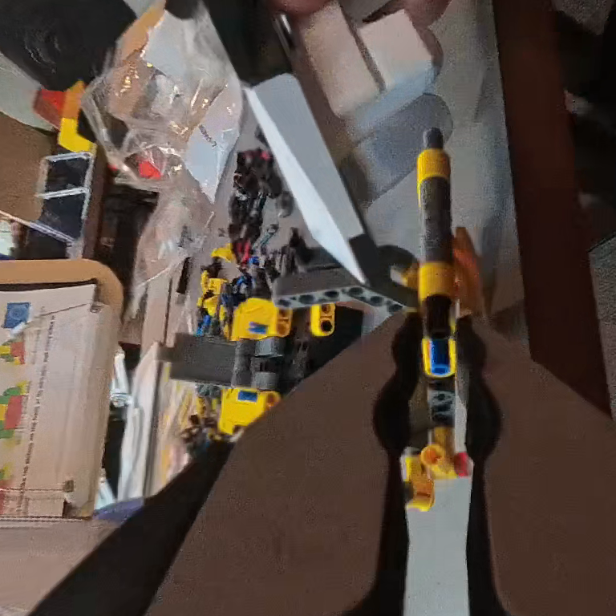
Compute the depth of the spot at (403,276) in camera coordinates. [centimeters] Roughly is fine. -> Looks like 21 cm.
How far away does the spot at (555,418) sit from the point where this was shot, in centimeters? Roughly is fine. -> I'd say 9 cm.
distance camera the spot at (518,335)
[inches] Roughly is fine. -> Its depth is about 7 in.
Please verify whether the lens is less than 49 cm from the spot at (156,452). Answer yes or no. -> no
